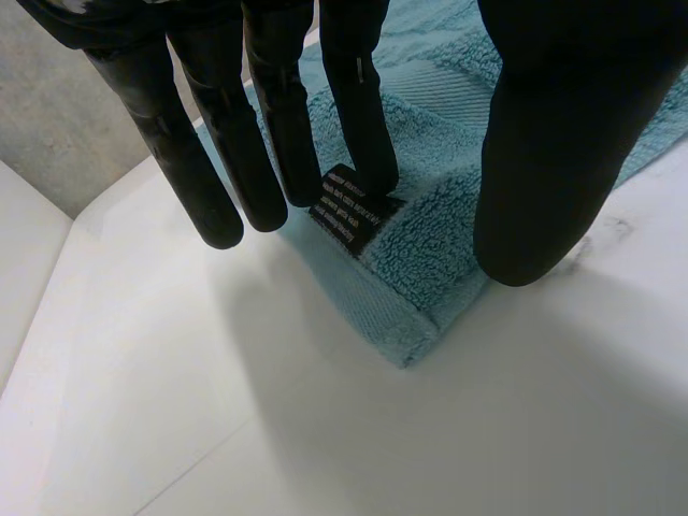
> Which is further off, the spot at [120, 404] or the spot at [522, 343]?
spot at [120, 404]
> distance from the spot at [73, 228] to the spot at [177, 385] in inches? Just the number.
17.5
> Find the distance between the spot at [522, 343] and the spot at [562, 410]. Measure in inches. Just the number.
0.7
